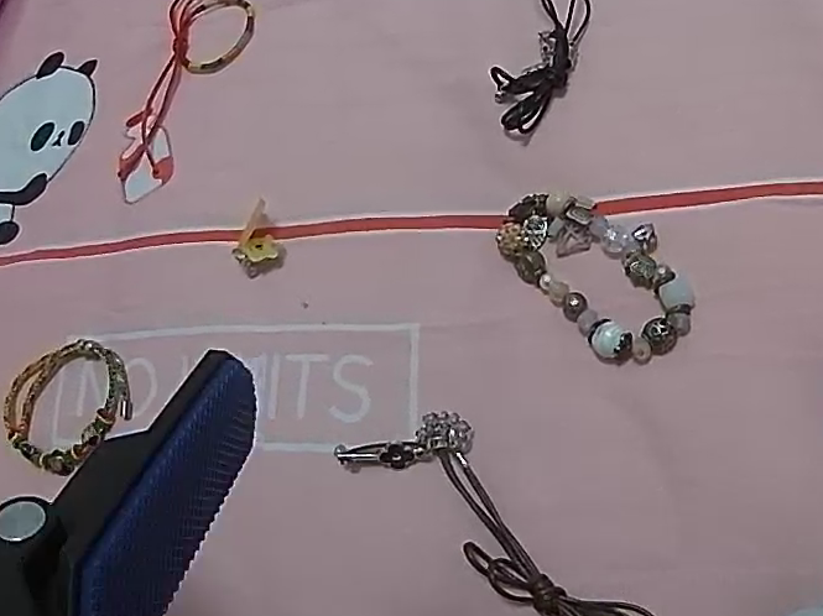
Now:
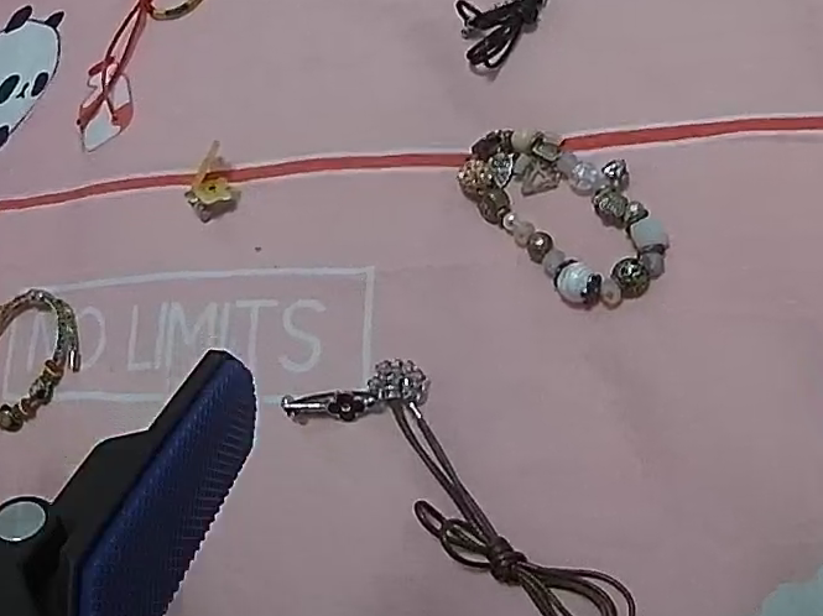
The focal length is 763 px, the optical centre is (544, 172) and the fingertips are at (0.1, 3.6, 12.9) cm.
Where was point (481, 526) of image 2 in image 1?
[524, 564]
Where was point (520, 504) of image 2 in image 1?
[557, 543]
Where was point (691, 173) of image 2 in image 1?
[715, 236]
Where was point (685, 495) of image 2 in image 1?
[710, 532]
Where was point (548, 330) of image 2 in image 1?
[583, 384]
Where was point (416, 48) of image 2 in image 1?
[450, 110]
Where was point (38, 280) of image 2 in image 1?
[85, 329]
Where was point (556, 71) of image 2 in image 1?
[585, 133]
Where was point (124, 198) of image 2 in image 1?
[169, 251]
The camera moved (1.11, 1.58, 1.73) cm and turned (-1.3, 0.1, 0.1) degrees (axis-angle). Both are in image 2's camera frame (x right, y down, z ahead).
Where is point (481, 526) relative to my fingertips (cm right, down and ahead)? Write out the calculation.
Match in image 1: (524, 564)
Lens distortion: large, but it mostly cancels out here
Corrected for the turn = (524, 564) rotated by (1.3, -0.1, -0.1) degrees = (524, 542)
Shift in x = 524 - 481 = 43 px
Pixels from centre = 524 - 544 = -20 px
Depth = (focal length * move right - pixels from centre * move ahead) / shift = (763 * 1.11 - (-20) * 1.73) / 43 = (846.93 - (-34.6)) / 43 = 881.53 / 43 = 20.5 cm
Right of the camera: about -1.8 cm
Down from the camera: about 10.3 cm
Offset = (right, down, depth) - fingertips = (-1.8, 10.3, 20.5) - (0.1, 3.6, 12.9) = (-1.9, 6.7, 7.6) cm
Between the fingers? no
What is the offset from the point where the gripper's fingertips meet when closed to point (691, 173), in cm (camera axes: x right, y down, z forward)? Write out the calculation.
Match in image 1: (715, 236)
Lens distortion: small
Corrected for the turn = (715, 236) rotated by (1.3, -0.1, -0.1) degrees = (713, 218)
Shift in y = 218 - 173 = 45 px
Pixels from centre = 218 - 172 = 46 px
Depth = (focal length * move down - pixels from centre * move ahead) / shift = (763 * 1.58 - 46 * 1.73) / 45 = (1205.54 - 79.58) / 45 = 1125.96 / 45 = 25.0 cm
Right of the camera = (x - centre x) * depth / focal length = (691 - 544) * 25.0 / 763 = 4.8 cm
Down from the camera = (y - centre y) * depth / focal length = (173 - 172) * 25.0 / 763 = 0.0 cm
Offset = (right, down, depth) - fingertips = (4.8, 0.0, 25.0) - (0.1, 3.6, 12.9) = (4.7, -3.6, 12.1) cm
Between the fingers? no
